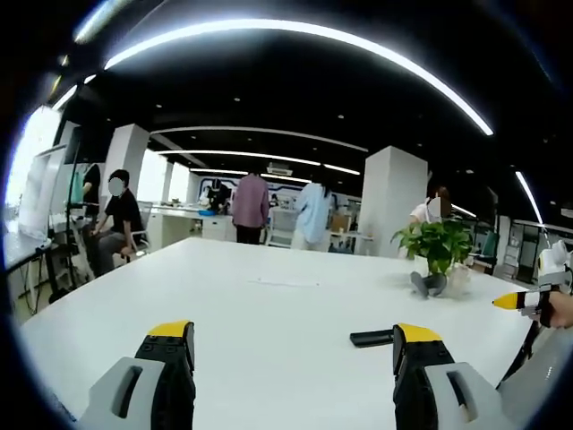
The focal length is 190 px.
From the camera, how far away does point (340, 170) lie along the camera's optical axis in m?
4.202

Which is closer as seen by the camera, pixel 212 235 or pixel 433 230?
pixel 433 230

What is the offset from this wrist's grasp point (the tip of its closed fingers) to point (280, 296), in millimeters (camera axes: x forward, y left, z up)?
(375, 39, -134)

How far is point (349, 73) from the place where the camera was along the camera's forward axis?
130.9 cm

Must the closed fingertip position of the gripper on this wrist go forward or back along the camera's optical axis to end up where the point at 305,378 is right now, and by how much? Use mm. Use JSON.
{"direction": "forward", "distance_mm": 95}

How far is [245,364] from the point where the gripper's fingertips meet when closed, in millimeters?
205

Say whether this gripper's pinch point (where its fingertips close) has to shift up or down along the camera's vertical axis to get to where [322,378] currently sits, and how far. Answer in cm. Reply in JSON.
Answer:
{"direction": "down", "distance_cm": 17.4}

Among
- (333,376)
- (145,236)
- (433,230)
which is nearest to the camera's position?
(333,376)

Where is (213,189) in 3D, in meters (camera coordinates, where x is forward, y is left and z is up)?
(2.962, 1.401, 0.690)

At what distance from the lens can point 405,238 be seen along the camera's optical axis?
2.358ft

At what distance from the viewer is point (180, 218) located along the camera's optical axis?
8.167 ft

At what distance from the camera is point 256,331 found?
0.326 m

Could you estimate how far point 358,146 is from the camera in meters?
3.010

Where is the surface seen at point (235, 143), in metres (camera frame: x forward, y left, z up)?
(3.513, 1.246, 1.793)

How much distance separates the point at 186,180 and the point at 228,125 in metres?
2.081

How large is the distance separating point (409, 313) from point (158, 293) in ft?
2.219

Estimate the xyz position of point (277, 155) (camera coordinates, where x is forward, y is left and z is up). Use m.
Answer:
(3.868, 0.385, 1.613)

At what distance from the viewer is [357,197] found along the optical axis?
4.511 m

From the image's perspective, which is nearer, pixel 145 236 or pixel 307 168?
pixel 145 236

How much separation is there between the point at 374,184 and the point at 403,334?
330.3 centimetres

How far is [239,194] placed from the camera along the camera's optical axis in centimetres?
215.3

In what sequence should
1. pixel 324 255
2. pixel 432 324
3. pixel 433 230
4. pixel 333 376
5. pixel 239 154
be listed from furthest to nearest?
pixel 239 154, pixel 324 255, pixel 433 230, pixel 432 324, pixel 333 376

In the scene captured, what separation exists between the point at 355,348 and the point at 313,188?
1.749 m

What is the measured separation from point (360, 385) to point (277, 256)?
2.475 ft

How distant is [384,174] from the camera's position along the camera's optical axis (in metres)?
2.716

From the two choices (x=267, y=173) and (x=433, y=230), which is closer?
(x=433, y=230)

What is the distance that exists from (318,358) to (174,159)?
490.8cm
